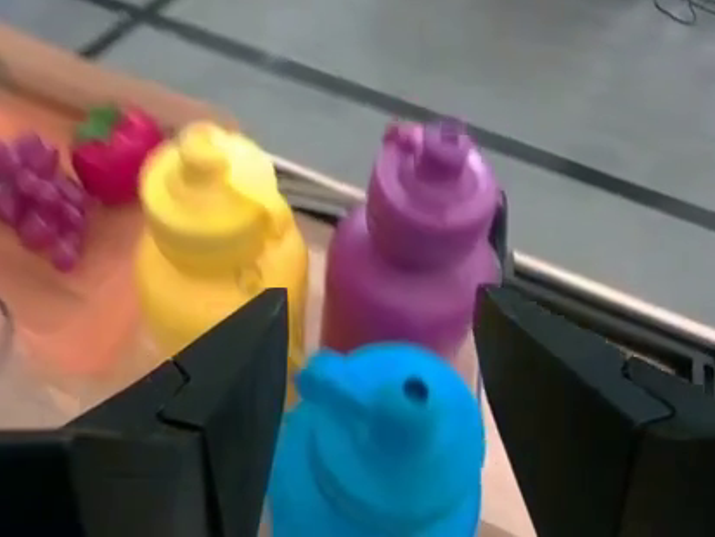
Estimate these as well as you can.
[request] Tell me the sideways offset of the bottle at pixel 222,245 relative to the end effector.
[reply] 5.0 cm to the left
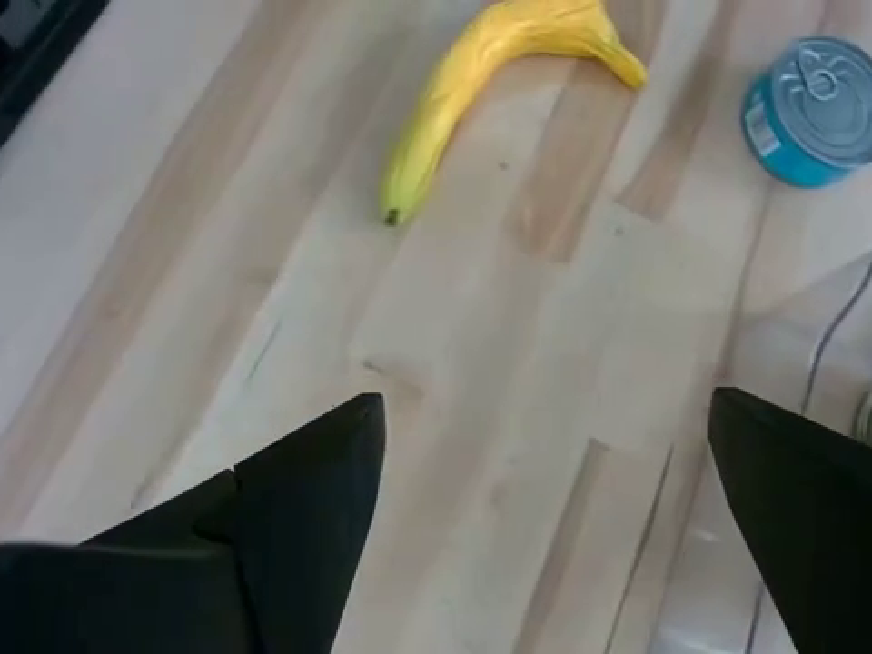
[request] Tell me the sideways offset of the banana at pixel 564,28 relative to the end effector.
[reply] 2.1 cm to the right
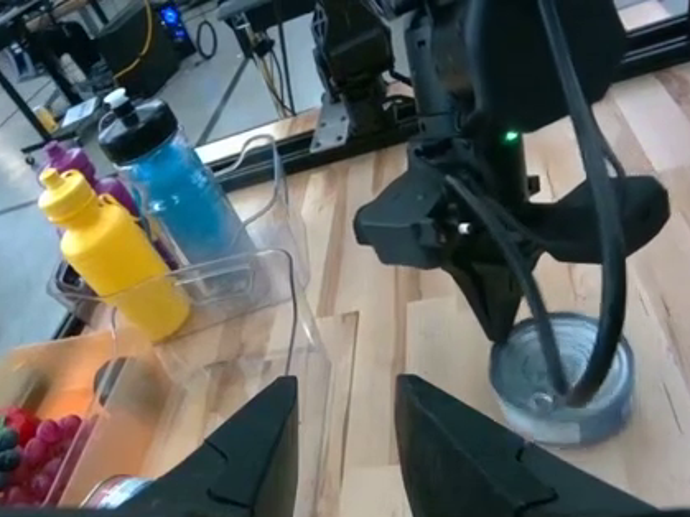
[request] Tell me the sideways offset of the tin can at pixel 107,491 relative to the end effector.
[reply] 13.3 cm to the left
